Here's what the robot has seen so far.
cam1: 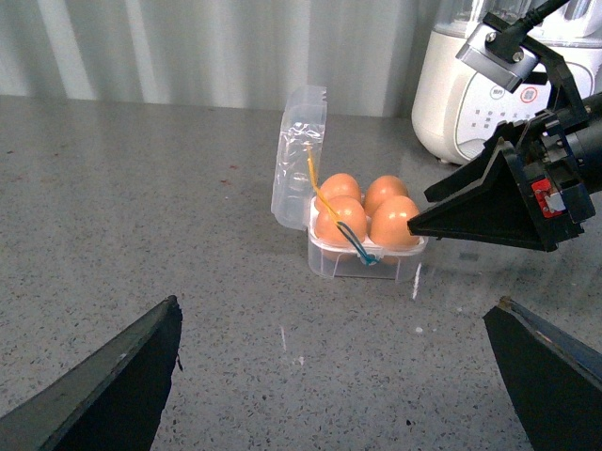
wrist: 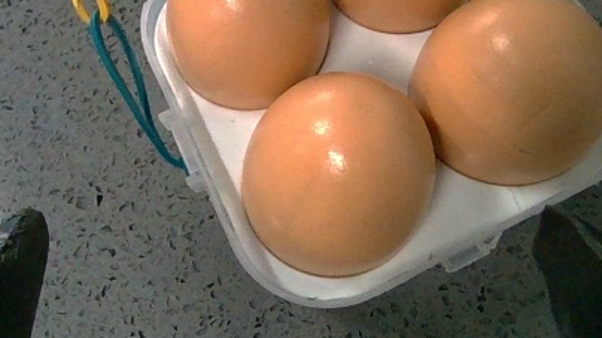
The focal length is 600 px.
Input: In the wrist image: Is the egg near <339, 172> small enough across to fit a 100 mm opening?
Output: Yes
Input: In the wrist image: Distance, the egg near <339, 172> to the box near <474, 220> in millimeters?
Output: 40
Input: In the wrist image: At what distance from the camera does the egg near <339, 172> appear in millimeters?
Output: 118
